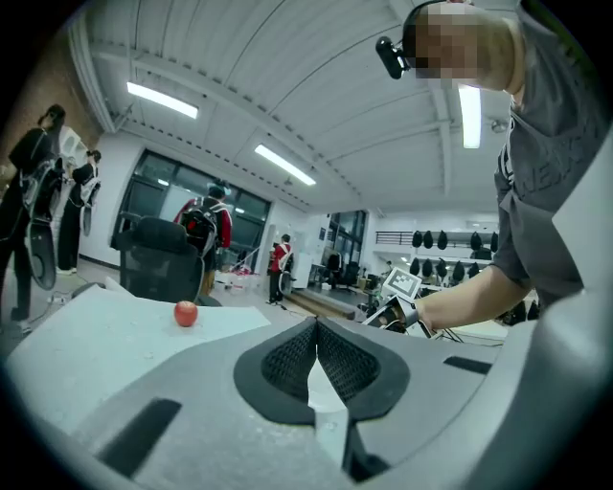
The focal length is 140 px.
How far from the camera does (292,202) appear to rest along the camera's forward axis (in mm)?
4256

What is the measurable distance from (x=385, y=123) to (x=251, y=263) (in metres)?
4.128

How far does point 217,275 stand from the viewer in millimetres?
2826

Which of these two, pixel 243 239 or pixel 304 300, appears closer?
pixel 304 300

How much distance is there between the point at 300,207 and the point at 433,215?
18.140 ft

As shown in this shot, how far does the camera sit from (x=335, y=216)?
17.848 ft

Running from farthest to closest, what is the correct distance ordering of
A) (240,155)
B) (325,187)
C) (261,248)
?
1. (261,248)
2. (325,187)
3. (240,155)

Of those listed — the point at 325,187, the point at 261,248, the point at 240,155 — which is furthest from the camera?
the point at 261,248

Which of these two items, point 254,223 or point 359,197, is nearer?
point 359,197

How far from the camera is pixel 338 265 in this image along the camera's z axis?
5.130 meters

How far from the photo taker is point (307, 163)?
102.03 inches

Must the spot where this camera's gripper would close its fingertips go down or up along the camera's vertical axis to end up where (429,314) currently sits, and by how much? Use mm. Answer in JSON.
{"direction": "down", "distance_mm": 83}

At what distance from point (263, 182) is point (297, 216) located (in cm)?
146.7

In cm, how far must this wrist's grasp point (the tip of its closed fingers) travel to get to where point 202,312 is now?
59.1

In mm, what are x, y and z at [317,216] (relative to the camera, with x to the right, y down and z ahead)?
(197, -1029, 5101)

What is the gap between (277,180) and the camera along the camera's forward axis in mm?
3443

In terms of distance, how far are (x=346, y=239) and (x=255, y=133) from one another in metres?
4.489

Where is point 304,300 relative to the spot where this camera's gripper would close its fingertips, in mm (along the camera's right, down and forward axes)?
(-191, 1217, 3137)

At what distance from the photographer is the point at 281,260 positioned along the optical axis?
117.98 inches

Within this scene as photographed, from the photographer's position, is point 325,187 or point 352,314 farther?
point 325,187

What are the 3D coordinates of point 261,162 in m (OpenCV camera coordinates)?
(-1.074, -1.794, 2.774)

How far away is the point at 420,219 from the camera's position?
533.0cm

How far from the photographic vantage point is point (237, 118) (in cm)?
164.1

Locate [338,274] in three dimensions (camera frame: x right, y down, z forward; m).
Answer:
(0.961, 1.039, 5.138)

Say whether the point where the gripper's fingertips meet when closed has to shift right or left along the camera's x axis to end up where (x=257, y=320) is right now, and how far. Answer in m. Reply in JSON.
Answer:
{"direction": "left", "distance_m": 0.235}

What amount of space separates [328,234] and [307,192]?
5.940 feet

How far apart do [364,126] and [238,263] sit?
3.825 m
